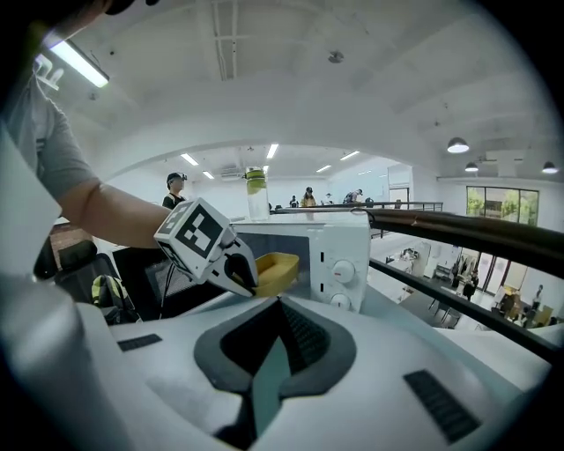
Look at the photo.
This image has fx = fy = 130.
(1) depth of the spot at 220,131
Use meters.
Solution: About 1.618m.
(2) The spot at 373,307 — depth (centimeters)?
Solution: Depth: 31.6cm.
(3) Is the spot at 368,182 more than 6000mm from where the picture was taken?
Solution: No.
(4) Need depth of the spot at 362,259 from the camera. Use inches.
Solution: The spot at 362,259 sits about 8.1in away.
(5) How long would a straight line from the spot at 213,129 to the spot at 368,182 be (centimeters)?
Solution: Around 511.5cm, point to point.
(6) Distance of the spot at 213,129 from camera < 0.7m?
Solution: No.
